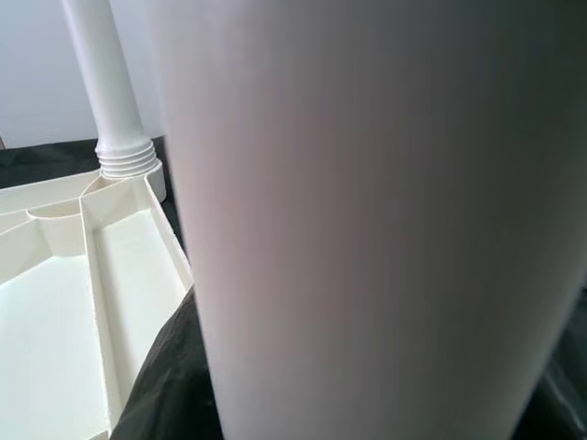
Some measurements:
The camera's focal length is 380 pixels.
So how far away from us is the surface at x=113, y=318 in this picture? around 217 mm
I'd like the distance from the camera to the surface at x=417, y=222. around 43 mm
Please estimate how far the surface at x=113, y=318 lies from the surface at x=505, y=153. around 226 mm
Depth estimate for the surface at x=440, y=105, please. around 38 mm
